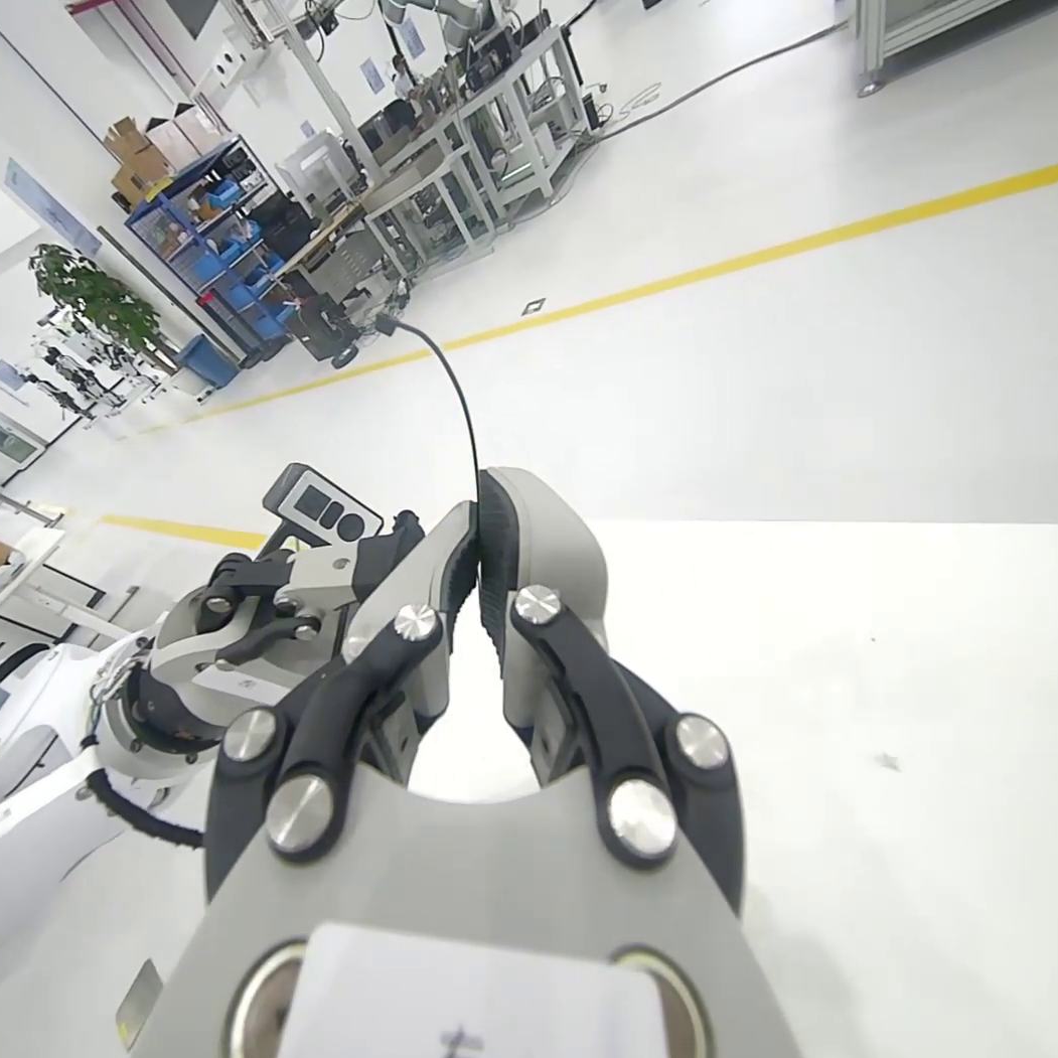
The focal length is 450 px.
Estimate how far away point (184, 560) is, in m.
2.72
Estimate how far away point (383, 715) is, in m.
0.07
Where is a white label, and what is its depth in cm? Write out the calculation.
Position in the image: (376, 995)
Opposite edges: (296, 993), (656, 993)
Span in the image = 656 - 296 = 360 px
Real span ~ 3.6 cm
Distance = focal length * real span / span in the image = 450 * 3.6 / 360 = 4.5 cm
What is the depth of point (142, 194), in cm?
405.4
